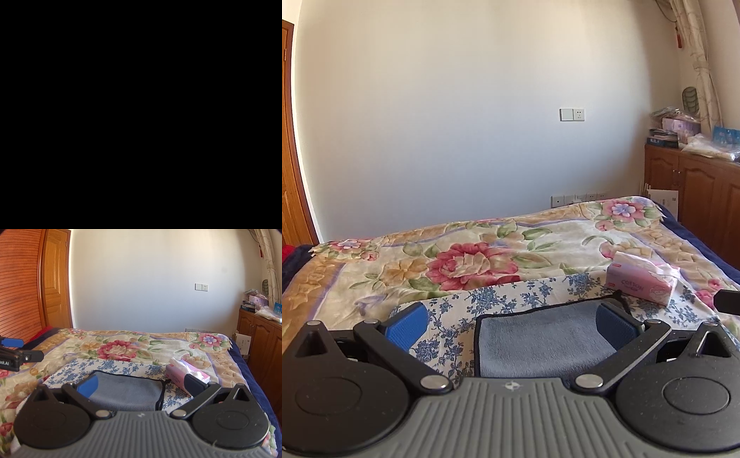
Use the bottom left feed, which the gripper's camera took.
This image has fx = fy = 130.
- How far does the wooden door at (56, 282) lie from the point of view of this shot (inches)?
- Its depth is about 56.6 inches.
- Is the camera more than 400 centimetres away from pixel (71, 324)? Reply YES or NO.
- NO
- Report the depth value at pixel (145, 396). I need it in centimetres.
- It's 39.9 centimetres away.
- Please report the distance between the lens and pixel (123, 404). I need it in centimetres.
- 35.4 centimetres from the camera.
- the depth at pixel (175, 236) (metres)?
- 1.193 metres from the camera.
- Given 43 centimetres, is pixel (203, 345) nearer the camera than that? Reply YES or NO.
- NO
